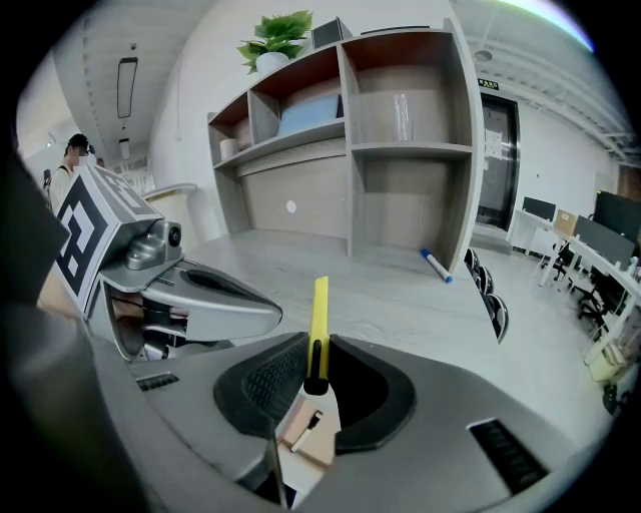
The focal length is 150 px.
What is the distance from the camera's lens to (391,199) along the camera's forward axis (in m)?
0.399

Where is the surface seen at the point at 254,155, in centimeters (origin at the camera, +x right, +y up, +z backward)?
(-24.4, 37.5, -47.7)

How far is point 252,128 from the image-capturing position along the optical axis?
0.363 metres

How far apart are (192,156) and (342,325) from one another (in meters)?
1.408

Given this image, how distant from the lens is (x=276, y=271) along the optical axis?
372 millimetres

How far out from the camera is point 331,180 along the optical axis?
18.25 inches

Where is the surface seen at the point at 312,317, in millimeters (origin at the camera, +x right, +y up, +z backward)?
(-6, -51, -121)

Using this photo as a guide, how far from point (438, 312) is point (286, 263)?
0.358m

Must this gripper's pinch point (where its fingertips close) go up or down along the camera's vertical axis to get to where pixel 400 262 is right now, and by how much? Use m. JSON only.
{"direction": "up", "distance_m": 0.038}

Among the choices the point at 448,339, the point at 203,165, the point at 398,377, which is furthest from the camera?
the point at 203,165

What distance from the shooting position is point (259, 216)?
0.710 meters

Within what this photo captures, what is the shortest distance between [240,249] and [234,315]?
0.491m

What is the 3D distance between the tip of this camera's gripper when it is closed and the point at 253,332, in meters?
0.044

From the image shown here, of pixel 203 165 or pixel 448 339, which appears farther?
pixel 203 165

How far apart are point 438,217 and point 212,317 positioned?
1.633 feet

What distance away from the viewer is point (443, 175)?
29.8cm

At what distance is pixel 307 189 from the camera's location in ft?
1.710

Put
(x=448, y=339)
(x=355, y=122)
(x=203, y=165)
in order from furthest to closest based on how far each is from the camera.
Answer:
(x=203, y=165) → (x=355, y=122) → (x=448, y=339)

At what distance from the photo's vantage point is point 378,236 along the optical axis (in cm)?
46.6

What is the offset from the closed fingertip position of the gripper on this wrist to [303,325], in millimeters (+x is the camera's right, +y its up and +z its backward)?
(-18, -55, -117)

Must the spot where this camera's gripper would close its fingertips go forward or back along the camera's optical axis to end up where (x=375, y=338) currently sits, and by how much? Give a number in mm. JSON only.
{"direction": "forward", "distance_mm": 85}

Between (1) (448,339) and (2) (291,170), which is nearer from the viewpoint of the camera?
(1) (448,339)

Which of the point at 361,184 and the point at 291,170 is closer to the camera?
the point at 361,184

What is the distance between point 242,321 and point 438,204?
1.575 ft

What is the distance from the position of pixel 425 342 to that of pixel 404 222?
0.338m

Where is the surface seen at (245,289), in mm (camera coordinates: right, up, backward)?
(-71, -32, -134)

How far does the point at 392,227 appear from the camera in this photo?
16.99 inches
